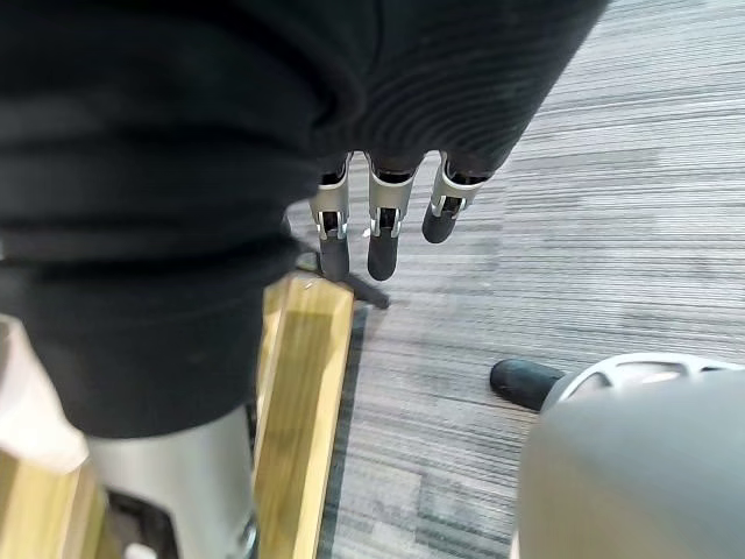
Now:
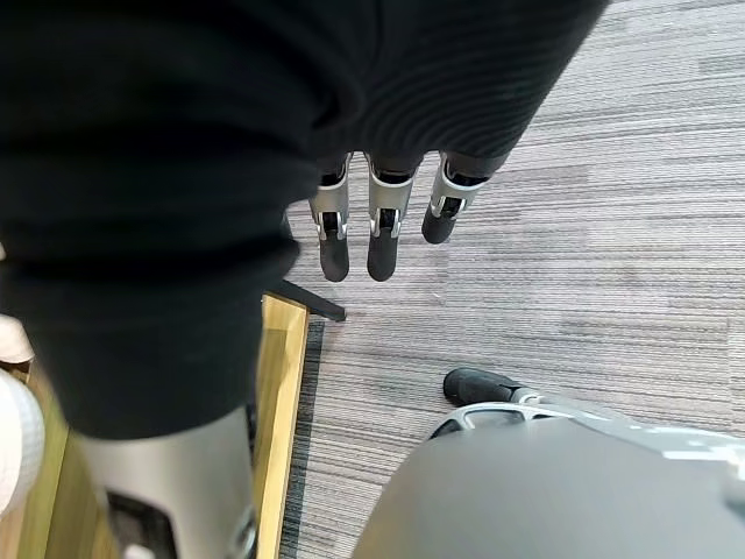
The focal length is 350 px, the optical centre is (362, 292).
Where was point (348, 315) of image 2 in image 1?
[392, 302]
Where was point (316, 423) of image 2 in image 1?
[356, 409]
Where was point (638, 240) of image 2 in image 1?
[713, 229]
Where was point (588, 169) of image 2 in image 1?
[658, 152]
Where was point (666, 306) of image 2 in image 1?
[741, 300]
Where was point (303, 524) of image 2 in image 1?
[341, 509]
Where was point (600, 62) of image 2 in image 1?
[674, 39]
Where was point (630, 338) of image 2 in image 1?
[699, 333]
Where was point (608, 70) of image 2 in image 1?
[680, 47]
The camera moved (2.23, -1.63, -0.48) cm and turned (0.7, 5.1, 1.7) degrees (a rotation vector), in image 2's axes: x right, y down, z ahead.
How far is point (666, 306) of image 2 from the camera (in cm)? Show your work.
Match in image 1: (741, 300)
Lens distortion: too large to triangulate
Depth by eye: about 47.5 cm
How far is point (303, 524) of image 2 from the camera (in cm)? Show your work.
Match in image 1: (341, 509)
Lens distortion: small
Without the rotation = (341, 509) rotated by (-0.7, -5.1, -1.7) degrees = (316, 518)
Parallax in x = 316 - 303 = 13 px
Pixels from centre = 316 - 362 = -46 px
Depth = (focal length * move right - pixels from centre * move ahead) / parallax = (350 * 2.23 - (-46) * (-0.48)) / 13 = (780.5 - 22.08) / 13 = 758.42 / 13 = 58.3 cm
